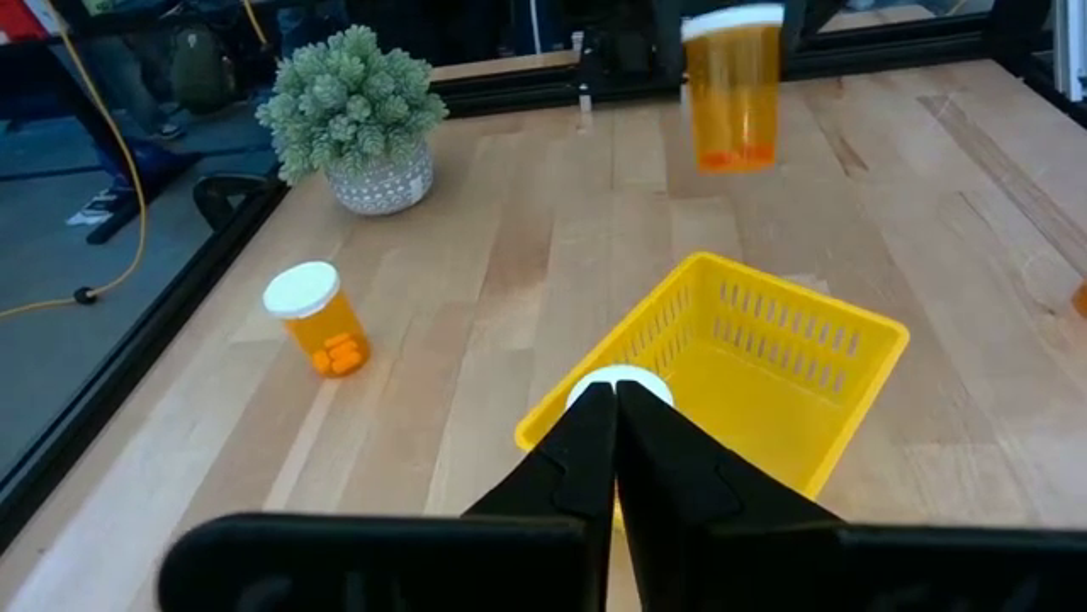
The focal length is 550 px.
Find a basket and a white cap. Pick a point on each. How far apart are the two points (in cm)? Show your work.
Basket: at (771, 356), depth ≈ 29.7 cm
White cap: at (299, 291), depth ≈ 32.1 cm
Gap in the image plane ≈ 26.9 cm
Depth gap = 32.1 - 29.7 = 2.4 cm
Distance = √(gap in the image plane² + depth gap²) = √(26.9² + 2.4²) = 27.0 cm
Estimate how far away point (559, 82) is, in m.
0.611
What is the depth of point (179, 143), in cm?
282.7
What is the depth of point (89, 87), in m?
2.070
